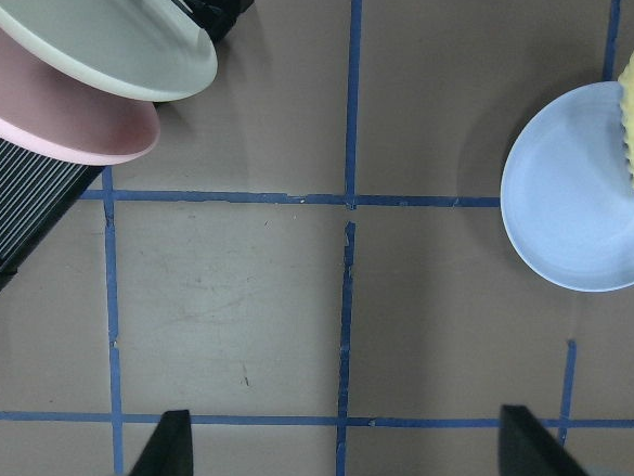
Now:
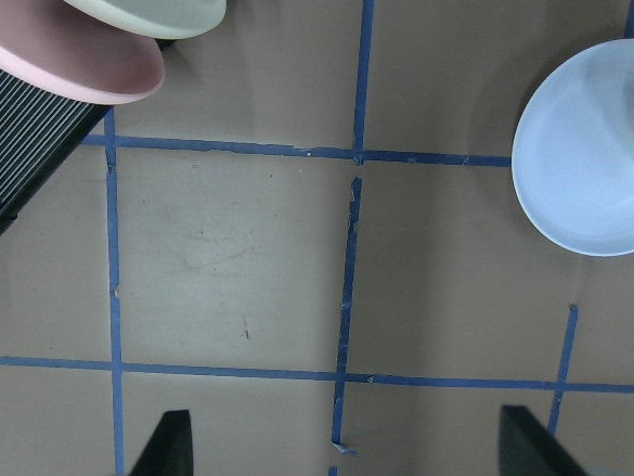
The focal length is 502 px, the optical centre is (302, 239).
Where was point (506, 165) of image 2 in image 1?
[496, 205]
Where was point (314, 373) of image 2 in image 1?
[315, 418]
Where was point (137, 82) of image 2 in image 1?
[131, 143]
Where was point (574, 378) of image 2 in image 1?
[577, 415]
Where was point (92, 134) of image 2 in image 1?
[91, 190]
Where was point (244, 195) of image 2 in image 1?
[240, 243]
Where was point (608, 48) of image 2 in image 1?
[588, 91]
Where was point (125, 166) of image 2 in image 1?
[123, 219]
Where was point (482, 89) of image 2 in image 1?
[468, 133]
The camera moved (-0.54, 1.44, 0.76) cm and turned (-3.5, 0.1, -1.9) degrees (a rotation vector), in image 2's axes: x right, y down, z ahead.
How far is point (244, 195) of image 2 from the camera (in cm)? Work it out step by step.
In image 1: (240, 243)
Lens distortion: small
Corrected for the turn = (240, 243) rotated by (3.5, -0.1, 1.9) degrees = (239, 210)
Disparity in y = 210 - 195 = 15 px
Pixels from centre = 210 - 239 = -29 px
Depth = (focal length × move down - pixels from centre × move ahead) / disparity = (502 × 1.44 - (-29) × 0.76) / 15 = (722.88 - (-22.04)) / 15 = 744.92 / 15 = 49.7 cm
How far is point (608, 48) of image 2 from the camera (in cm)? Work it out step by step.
In image 1: (588, 91)
Lens distortion: small
Corrected for the turn = (588, 91) rotated by (3.5, -0.1, 1.9) degrees = (598, 67)
Disparity in y = 67 - 48 = 19 px
Pixels from centre = 67 - 239 = -172 px
Depth = (focal length × move down - pixels from centre × move ahead) / disparity = (502 × 1.44 - (-172) × 0.76) / 19 = (722.88 - (-130.72)) / 19 = 853.6 / 19 = 44.9 cm
